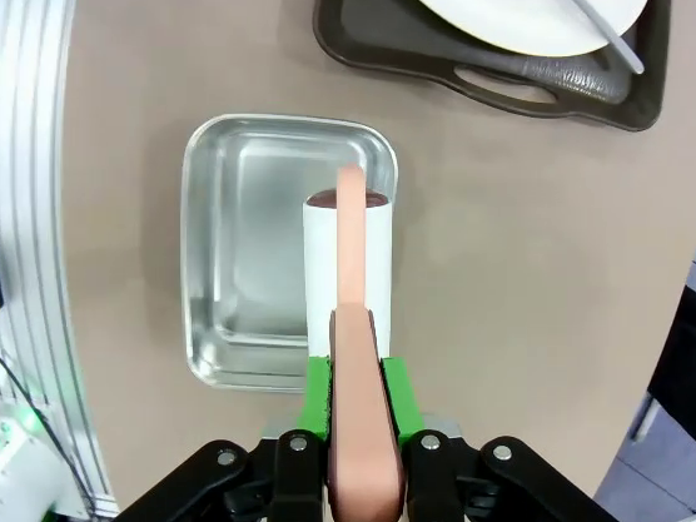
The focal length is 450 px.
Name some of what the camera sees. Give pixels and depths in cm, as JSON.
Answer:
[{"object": "pink-handled roller", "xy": [348, 286], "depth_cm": 18.6}]

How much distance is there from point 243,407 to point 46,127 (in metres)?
0.372

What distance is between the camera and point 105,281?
0.326 meters

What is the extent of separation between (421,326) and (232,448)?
0.278 meters

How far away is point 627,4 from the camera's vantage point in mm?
273

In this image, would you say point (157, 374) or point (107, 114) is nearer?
point (107, 114)

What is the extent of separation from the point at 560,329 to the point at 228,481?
36.9 centimetres

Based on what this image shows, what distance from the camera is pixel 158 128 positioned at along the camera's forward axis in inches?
11.69

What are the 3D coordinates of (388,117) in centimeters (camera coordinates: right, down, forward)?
(2.8, -10.3, 31.3)

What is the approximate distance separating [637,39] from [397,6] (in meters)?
0.210

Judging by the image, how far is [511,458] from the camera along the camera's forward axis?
0.098m

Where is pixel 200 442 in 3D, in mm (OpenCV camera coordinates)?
(-138, 167, 383)

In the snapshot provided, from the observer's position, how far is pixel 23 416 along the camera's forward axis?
50.5 centimetres

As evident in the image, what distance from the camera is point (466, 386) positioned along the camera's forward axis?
39.3 centimetres

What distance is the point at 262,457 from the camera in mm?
107

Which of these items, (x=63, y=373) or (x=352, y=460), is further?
(x=63, y=373)

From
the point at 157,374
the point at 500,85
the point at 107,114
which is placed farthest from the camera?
the point at 157,374

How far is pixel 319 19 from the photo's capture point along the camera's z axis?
262mm
